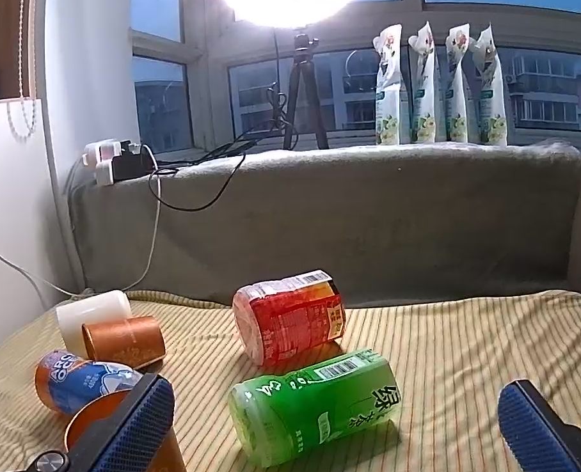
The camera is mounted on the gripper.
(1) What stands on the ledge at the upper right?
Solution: Four white pouches
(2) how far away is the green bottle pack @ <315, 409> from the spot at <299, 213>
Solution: approximately 33.1 centimetres
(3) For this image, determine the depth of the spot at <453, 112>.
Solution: approximately 61.9 centimetres
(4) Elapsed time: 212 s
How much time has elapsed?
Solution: 212 s
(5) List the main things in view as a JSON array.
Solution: ["green bottle pack", "red bottle pack", "blue and orange can", "orange cups", "white cylinder", "striped cloth", "white pouches", "tripod", "lamp", "cables", "power plugs", "windows", "gripper fingers"]
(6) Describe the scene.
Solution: Several colourful containers and cups lie on a striped cloth, with two blue textured gripper fingers at the sides. Behind them is a grey-covered ledge holding cables, a lit lamp on a tripod and a row of white pouches. Windows at the back show buildings outside.
